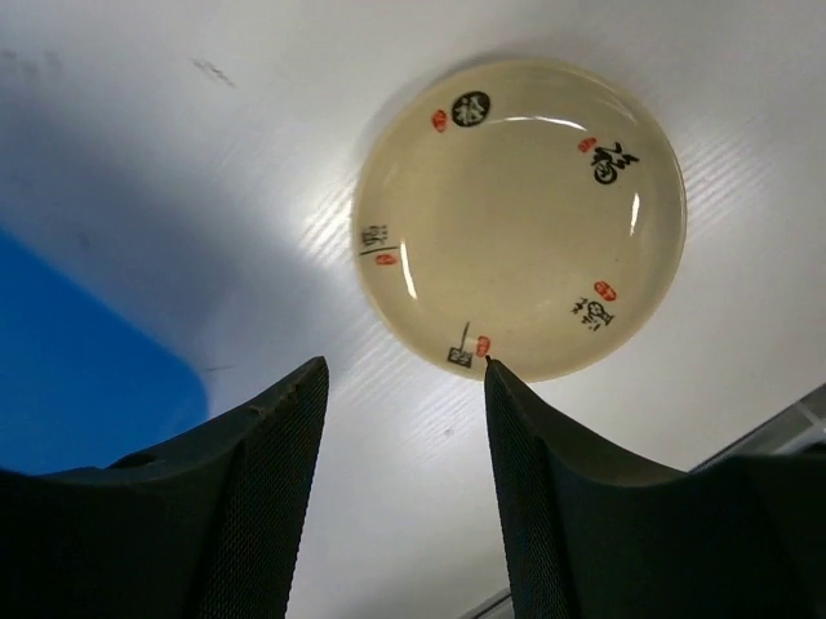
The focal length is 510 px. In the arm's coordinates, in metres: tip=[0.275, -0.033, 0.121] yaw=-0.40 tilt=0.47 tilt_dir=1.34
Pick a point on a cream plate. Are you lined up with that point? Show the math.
Cream plate: pixel (520, 216)
Going straight down, the gripper lands at: (434, 257)
Gap right in the image ≈ 0.041 m
Gap up in the image ≈ 0.022 m
Image right, in the arm's axes = (cos(yaw), sin(yaw)) = (cos(-0.40), sin(-0.40)) = (0.921, -0.389)
Image up, in the arm's axes = (-sin(yaw), cos(yaw)) = (0.389, 0.921)
Move = gap right × image right + gap up × image up = 0.041 × (0.921, -0.389) + 0.022 × (0.389, 0.921) = (0.046, 0.004) m
Goal = tip + move = (0.275, -0.033) + (0.046, 0.004) = (0.321, -0.029) m
Distance to move = √(0.046² + 0.004²) = 0.046 m
Lined up (within 0.02 m)? 0.046 ≥ 0.02, so no
